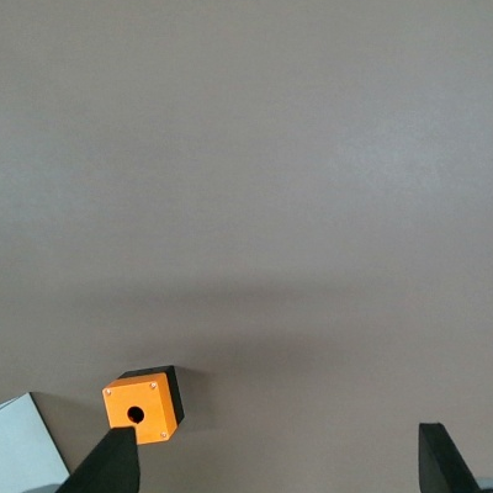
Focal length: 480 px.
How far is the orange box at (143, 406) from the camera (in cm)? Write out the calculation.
True size ≈ 8.9 cm
Edges: (107, 414), (180, 399)
Apparent size = √((180 − 107)² + (414 − 399)²) = 75 px
Distance = focal length × true size / apparent size = 480 × 8.9 / 75 = 57.0 cm
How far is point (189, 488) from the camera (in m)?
0.661
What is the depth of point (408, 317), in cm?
61.5
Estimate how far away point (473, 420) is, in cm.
62.5
